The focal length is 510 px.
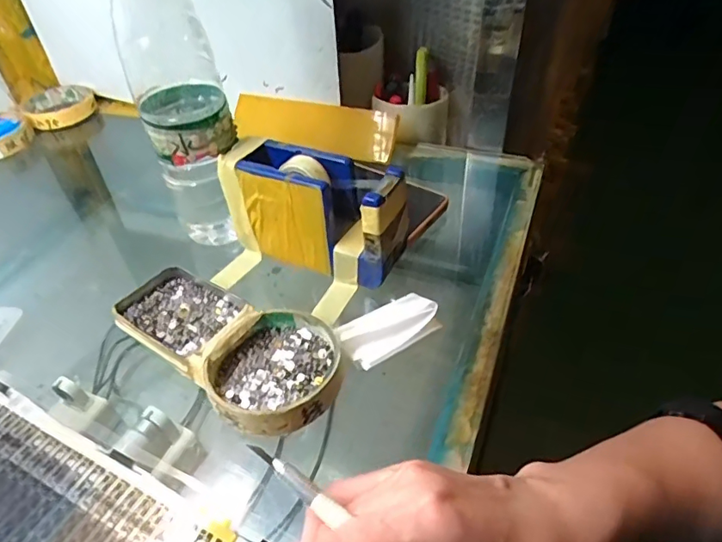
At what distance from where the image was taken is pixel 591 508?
0.228 meters

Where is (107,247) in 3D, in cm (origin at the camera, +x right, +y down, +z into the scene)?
(-42.7, -4.0, 85.0)

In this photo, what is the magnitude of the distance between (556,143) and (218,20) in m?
0.872

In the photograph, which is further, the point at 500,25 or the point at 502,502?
the point at 500,25

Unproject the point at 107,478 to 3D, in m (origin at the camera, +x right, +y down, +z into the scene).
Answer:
(-0.137, 0.112, 0.271)

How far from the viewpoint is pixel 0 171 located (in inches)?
22.97

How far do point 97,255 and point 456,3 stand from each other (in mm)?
649

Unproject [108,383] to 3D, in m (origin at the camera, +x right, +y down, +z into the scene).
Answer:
(-0.266, 0.118, 0.530)

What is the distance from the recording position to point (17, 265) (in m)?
0.659

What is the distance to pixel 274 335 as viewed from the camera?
341 mm

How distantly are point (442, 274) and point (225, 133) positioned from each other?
342 millimetres

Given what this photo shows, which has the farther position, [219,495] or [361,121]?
[361,121]

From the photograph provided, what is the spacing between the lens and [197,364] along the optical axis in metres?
0.309

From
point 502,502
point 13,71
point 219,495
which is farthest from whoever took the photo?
point 13,71

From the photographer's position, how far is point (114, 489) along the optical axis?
26.6cm

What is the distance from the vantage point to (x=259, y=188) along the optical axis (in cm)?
36.3

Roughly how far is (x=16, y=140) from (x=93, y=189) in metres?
0.221

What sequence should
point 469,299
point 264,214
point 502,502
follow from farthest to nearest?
point 469,299, point 264,214, point 502,502

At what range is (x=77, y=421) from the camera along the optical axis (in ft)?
1.542

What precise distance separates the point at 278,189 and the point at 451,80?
0.300 m

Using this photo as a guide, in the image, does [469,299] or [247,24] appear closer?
[247,24]

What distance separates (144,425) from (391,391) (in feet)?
0.770

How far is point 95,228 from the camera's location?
834mm
